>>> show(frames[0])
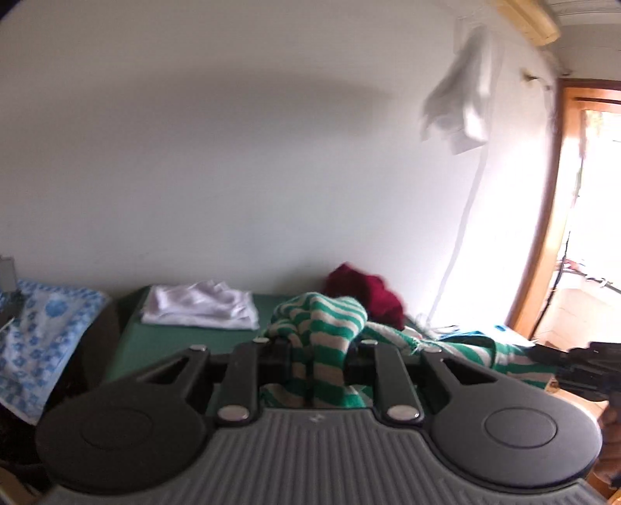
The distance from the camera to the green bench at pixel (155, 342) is 20 inches.
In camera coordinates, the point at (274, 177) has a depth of 30 inches.
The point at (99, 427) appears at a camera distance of 2 inches.
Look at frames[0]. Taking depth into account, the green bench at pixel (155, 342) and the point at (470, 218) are 44 inches apart.
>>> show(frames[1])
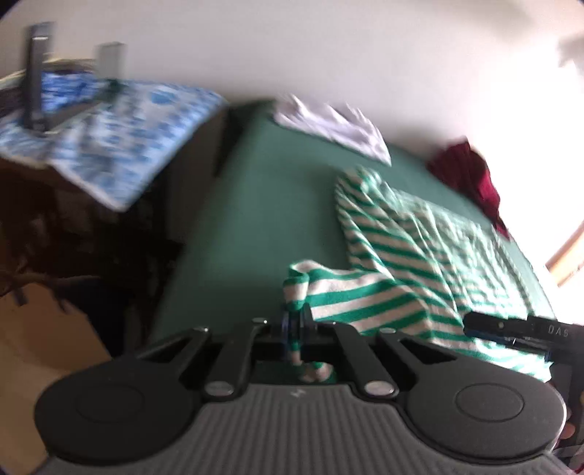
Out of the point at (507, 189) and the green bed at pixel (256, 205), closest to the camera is the green bed at pixel (256, 205).
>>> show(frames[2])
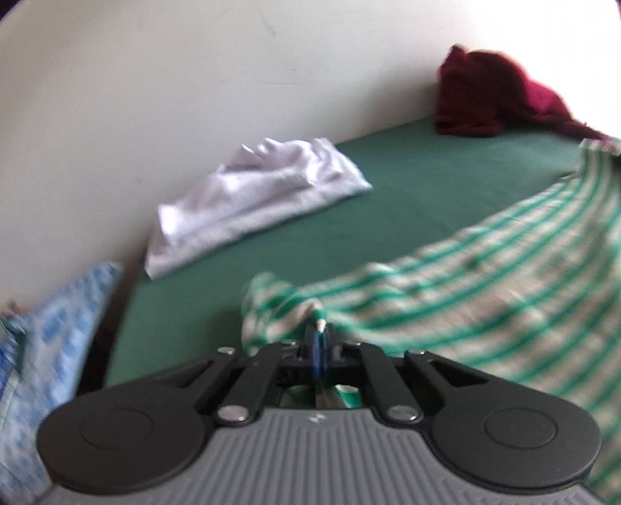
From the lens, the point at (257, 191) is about 15 inches away.
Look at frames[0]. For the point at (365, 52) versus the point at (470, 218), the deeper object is the point at (470, 218).
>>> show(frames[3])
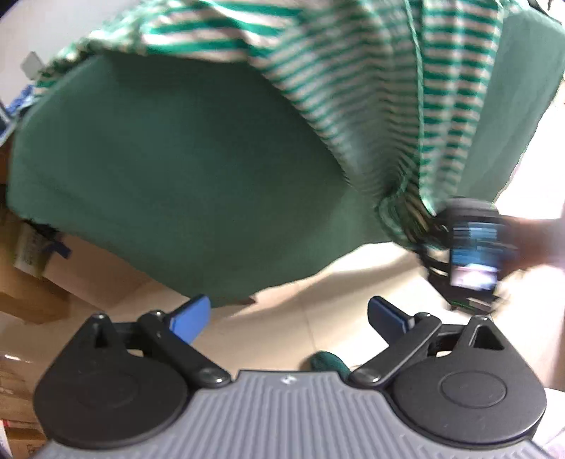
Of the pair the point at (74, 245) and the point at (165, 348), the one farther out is the point at (74, 245).
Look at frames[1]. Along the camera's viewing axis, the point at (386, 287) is 10 inches out.
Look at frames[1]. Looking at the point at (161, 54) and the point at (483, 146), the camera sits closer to the point at (161, 54).
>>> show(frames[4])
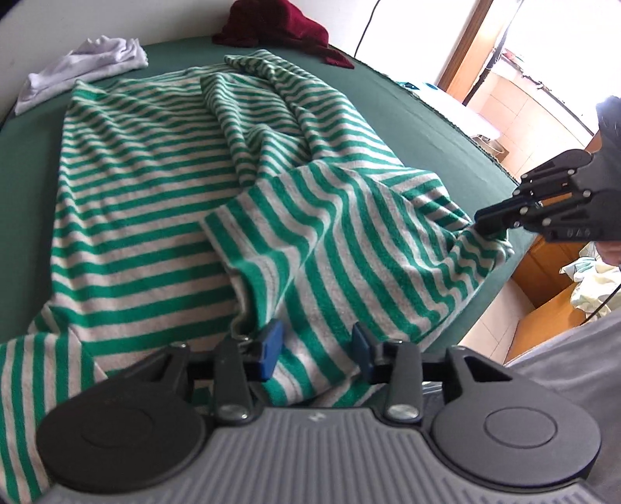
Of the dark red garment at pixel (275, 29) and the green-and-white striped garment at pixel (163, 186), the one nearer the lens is the green-and-white striped garment.
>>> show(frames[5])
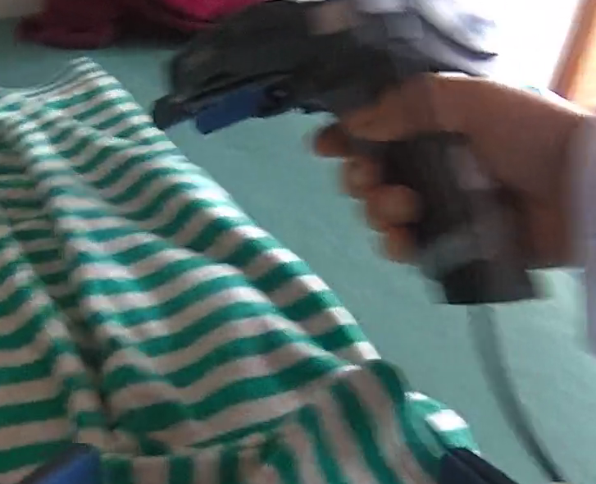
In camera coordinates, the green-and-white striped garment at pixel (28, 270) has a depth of 10 inches.
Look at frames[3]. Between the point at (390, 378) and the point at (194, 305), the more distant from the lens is the point at (194, 305).
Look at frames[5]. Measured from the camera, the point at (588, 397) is 11 inches away.
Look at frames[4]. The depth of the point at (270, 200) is 8 inches.
